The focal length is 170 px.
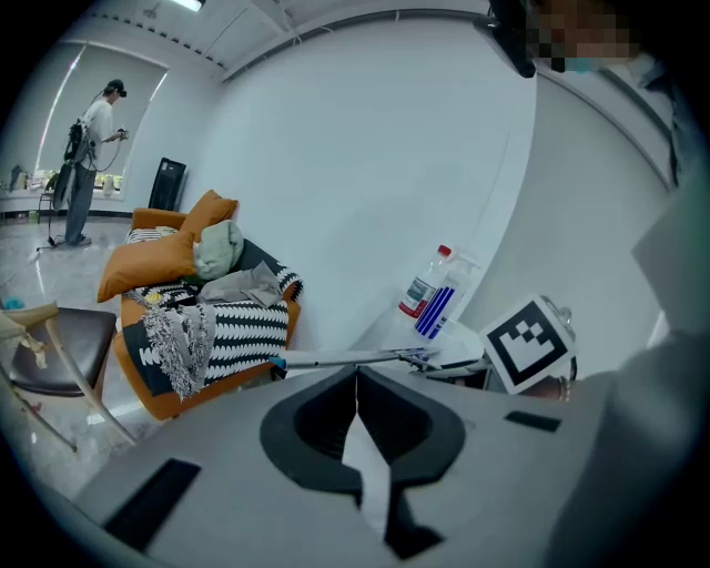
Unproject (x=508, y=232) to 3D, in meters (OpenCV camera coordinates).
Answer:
(0.673, -0.225, 0.564)

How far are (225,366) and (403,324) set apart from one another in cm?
55.6

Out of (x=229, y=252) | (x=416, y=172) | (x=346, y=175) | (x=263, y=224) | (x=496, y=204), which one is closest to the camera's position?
(x=496, y=204)

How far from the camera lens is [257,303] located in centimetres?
56.4

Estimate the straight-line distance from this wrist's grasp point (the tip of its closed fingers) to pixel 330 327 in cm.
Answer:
65.9

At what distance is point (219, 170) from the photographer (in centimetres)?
114.8

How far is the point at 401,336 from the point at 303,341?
0.603m

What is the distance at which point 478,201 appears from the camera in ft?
1.501

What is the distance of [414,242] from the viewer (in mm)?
564

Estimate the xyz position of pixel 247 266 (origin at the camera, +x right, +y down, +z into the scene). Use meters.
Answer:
(-0.568, -0.090, 0.800)

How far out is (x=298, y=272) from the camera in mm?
790

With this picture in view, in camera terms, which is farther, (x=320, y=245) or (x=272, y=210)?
(x=272, y=210)

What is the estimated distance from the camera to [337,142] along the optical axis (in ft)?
2.135

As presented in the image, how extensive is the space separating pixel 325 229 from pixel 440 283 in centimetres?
53.0

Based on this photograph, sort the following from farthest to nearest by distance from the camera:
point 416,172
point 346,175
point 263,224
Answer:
1. point 263,224
2. point 346,175
3. point 416,172

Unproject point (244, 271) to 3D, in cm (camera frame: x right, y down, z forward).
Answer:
(-57.4, -6.5, 78.1)

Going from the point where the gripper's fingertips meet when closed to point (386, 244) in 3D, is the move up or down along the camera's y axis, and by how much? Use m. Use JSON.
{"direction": "up", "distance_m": 0.199}

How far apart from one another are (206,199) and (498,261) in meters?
1.827

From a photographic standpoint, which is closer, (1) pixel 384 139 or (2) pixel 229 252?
(1) pixel 384 139

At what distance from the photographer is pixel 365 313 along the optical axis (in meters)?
0.667

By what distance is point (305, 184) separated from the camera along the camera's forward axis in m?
0.739

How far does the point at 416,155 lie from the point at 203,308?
2.957ft

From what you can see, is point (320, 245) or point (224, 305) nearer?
point (224, 305)

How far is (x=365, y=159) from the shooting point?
1.990 feet

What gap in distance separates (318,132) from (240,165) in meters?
0.770

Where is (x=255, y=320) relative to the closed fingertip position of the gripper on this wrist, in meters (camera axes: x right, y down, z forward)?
(-0.351, 0.073, 0.414)

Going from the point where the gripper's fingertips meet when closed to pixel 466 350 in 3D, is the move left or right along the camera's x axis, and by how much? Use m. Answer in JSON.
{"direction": "right", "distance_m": 0.326}
